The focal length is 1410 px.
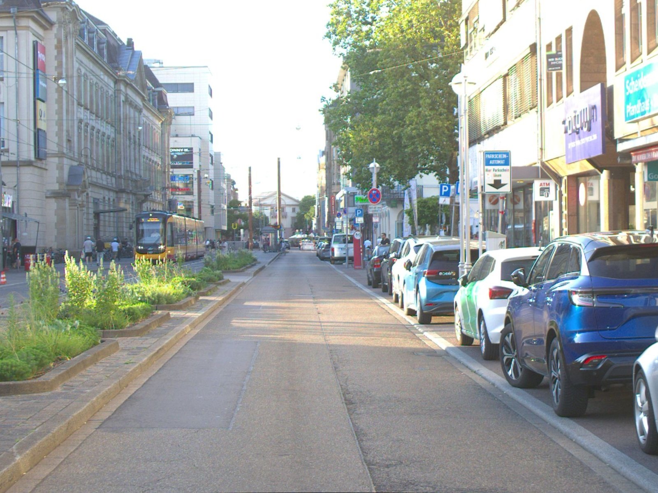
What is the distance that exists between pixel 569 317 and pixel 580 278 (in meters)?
0.41

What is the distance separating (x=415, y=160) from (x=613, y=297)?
57213mm

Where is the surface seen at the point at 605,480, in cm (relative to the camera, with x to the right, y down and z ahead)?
(187, 157, 954)

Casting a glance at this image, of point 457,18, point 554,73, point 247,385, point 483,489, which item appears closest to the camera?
point 483,489

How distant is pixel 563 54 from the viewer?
36017mm

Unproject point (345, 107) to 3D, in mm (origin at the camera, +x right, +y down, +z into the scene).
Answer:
(900, -7484, 76251)

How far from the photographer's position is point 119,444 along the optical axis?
35.6ft

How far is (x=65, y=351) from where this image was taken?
16283 millimetres

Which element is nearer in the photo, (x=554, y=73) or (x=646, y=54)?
(x=646, y=54)

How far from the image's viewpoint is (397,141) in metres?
69.4

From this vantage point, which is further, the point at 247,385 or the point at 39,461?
the point at 247,385

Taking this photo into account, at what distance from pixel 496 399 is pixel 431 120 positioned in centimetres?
5425

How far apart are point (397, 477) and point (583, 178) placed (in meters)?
29.4

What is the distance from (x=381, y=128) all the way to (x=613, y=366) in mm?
59302

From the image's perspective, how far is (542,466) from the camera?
10.1 meters

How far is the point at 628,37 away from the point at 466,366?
13495 mm

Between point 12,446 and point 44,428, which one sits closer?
point 12,446

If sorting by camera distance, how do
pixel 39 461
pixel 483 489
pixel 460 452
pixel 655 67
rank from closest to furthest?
pixel 483 489, pixel 39 461, pixel 460 452, pixel 655 67

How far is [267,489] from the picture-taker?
9.04 m

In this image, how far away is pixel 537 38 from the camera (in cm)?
4110

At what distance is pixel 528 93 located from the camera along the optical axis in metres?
42.4

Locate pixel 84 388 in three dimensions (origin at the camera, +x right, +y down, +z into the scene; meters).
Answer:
(-2.43, 1.40, 14.01)

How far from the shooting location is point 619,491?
30.0 feet
